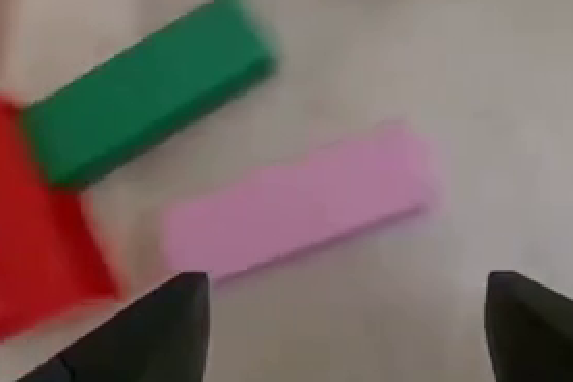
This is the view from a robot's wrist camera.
If the image is cropped to the columns between its right edge and the green block at (204, 57)'s center, is the pink bar at (314, 200)'s center inside the crop?
Yes
If the pink bar at (314, 200) slides left in the image, does the sideways gap between it and the green block at (204, 57) get smaller?
Yes
